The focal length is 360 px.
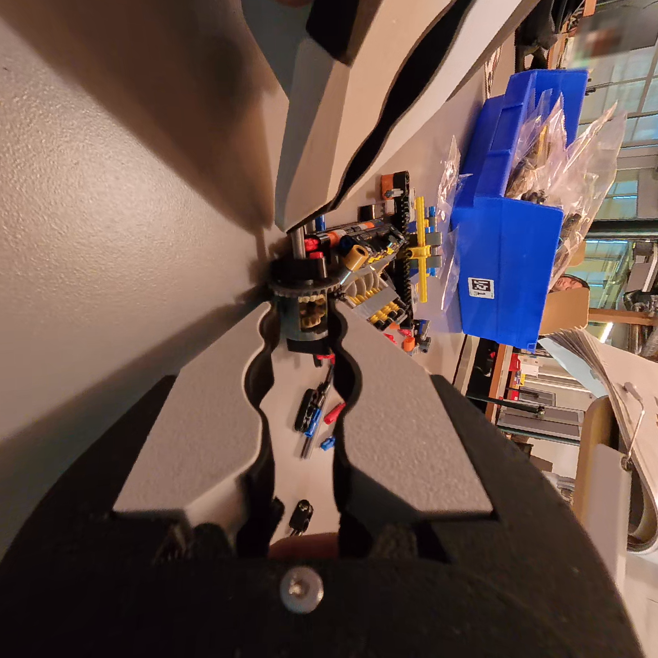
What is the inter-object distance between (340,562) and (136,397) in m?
0.08

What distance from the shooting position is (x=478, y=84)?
17.22 inches

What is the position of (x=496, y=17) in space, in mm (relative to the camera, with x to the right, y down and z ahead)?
(48, -89, 111)

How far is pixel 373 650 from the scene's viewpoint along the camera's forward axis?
4.3cm

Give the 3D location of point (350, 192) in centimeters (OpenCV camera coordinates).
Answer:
(0.7, -4.9, 13.2)

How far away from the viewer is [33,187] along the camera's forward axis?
0.249 ft

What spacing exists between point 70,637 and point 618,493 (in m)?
0.39

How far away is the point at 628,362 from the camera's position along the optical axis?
42.3cm

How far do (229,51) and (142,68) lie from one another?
36 mm

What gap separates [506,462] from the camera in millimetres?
74

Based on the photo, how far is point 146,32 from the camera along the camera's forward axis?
0.307 feet

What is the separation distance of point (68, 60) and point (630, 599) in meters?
0.46

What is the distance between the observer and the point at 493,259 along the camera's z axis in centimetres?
43.5

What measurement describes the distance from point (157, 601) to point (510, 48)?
0.78 meters

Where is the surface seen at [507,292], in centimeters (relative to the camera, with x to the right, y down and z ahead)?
(22.0, -4.4, 47.1)

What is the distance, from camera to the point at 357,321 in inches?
4.64

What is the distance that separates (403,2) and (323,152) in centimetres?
3.7

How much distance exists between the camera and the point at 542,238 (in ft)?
1.24
